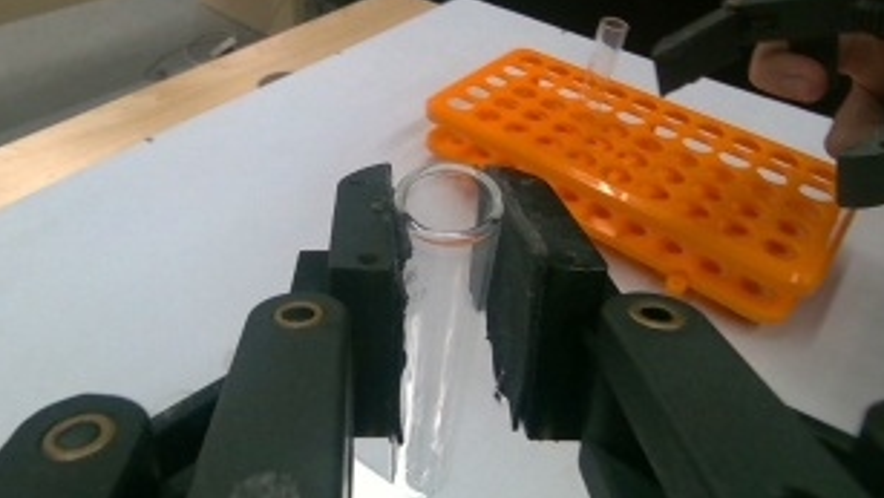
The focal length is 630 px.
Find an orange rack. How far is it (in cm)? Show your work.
Location: (686, 191)
Edge pixels: (429, 102), (831, 259)
Apparent size = sqrt((831 - 429)**2 + (259 - 102)**2) = 432 px
Actual size ~ 24.0 cm
Distance = focal length * actual size / apparent size = 630 * 24.0 / 432 = 35.0 cm
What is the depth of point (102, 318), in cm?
33.1
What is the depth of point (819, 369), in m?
0.319
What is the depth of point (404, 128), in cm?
48.0
